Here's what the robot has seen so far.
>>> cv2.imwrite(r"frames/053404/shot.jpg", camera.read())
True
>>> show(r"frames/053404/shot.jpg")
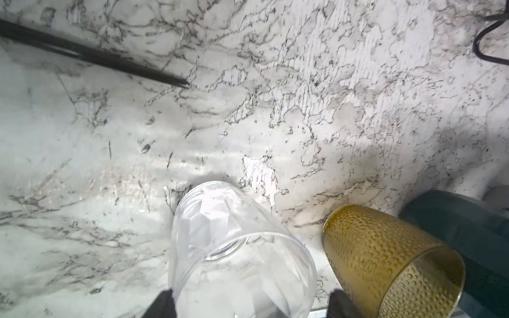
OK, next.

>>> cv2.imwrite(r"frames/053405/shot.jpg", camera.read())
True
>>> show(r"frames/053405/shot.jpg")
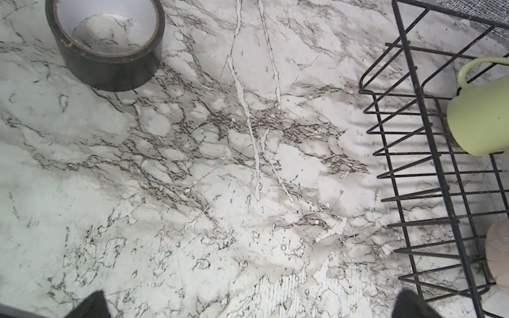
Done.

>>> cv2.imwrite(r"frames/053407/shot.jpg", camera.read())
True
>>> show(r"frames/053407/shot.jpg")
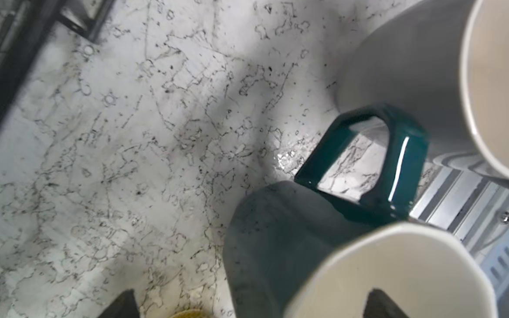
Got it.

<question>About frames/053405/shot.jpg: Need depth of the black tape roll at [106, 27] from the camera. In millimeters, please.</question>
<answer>289</answer>
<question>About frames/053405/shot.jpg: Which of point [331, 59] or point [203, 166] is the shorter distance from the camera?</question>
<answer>point [203, 166]</answer>
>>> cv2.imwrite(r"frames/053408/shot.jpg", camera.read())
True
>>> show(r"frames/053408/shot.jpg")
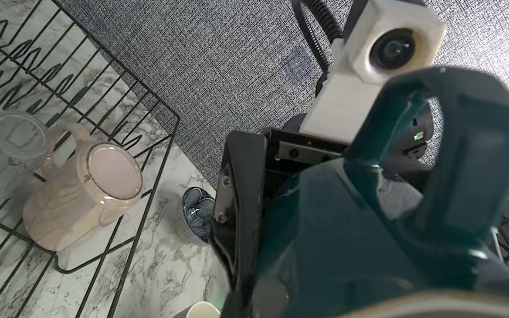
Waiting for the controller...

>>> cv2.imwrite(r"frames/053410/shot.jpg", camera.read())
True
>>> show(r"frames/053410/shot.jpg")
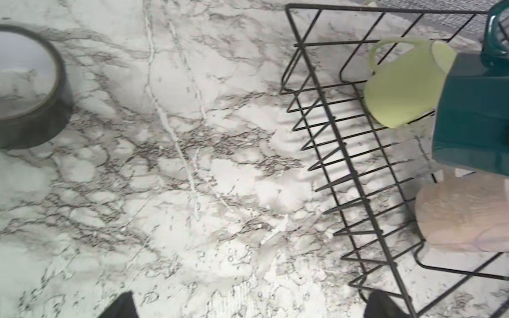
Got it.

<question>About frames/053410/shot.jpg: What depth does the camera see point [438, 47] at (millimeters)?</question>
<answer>359</answer>
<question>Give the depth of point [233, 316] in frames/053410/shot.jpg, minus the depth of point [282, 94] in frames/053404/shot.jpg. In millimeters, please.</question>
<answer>99</answer>
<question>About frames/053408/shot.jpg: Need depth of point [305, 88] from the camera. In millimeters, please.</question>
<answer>698</answer>
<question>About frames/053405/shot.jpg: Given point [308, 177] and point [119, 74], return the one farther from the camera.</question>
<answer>point [308, 177]</answer>
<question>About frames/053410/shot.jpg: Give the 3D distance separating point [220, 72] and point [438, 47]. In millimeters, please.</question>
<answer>273</answer>
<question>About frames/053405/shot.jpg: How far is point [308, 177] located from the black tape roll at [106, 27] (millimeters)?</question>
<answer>261</answer>
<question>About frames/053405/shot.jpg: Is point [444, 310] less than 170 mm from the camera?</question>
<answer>No</answer>
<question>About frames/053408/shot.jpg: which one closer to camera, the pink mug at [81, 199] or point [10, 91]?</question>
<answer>pink mug at [81, 199]</answer>
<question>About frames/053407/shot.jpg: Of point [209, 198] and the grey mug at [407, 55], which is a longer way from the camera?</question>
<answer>point [209, 198]</answer>
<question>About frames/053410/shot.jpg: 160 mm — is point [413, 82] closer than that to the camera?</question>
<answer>No</answer>
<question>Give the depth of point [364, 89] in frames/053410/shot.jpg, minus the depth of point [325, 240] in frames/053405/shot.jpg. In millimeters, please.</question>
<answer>117</answer>
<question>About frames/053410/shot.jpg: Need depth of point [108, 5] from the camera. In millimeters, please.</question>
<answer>348</answer>
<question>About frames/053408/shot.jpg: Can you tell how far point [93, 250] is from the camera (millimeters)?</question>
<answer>423</answer>
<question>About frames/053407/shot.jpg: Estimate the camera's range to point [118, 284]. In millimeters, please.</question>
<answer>176</answer>
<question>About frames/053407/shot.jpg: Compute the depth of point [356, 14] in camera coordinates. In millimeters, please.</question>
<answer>198</answer>
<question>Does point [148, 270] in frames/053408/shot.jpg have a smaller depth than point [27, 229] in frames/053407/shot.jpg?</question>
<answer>No</answer>
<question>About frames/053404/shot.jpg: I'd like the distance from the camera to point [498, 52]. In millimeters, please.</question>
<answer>265</answer>
